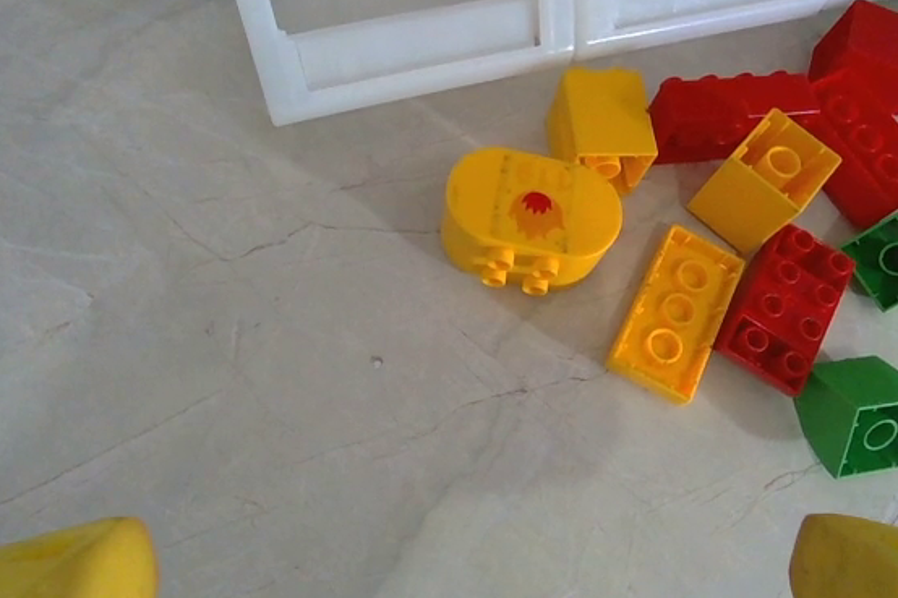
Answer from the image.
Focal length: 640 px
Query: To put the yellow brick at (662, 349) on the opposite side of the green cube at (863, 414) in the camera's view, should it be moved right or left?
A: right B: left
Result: A: right
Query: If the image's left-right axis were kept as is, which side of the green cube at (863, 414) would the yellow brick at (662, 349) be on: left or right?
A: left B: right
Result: A: left
